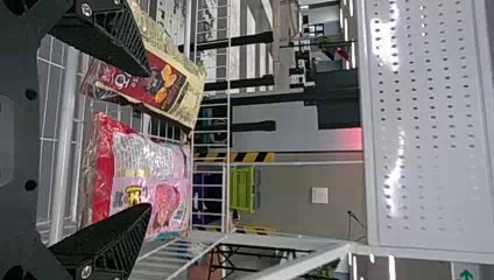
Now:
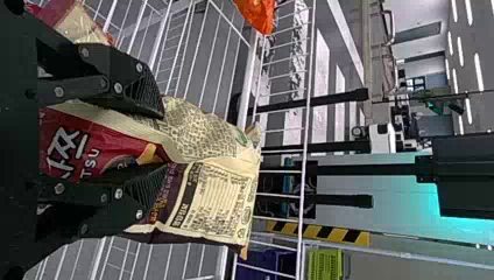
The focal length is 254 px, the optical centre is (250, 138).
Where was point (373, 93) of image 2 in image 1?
[280, 38]
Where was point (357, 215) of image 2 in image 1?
[264, 137]
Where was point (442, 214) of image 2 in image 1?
[319, 128]
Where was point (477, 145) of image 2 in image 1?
[341, 77]
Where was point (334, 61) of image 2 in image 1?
[246, 3]
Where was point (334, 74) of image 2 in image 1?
[245, 15]
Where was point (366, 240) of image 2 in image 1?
[272, 159]
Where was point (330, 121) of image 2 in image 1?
[242, 64]
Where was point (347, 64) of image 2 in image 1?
[258, 7]
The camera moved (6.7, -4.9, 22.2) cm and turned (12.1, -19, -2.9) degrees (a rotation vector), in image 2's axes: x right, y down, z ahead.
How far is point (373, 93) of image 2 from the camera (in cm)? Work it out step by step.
Same point in image 1: (280, 38)
Lens distortion: small
Without the rotation = (280, 38) rotated by (-12.1, 19, 2.9) degrees = (372, 93)
Parallax in x = 372 − 373 = -1 px, too small to triangulate
Estimated depth ≈ 635.3 cm
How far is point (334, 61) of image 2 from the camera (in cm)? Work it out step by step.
Same point in image 1: (246, 3)
Lens distortion: small
Without the rotation = (246, 3) rotated by (-12.1, 19, 2.9) degrees = (335, 63)
Parallax in y = 63 − 61 = 2 px, too small to triangulate
Estimated depth ≈ 413.7 cm
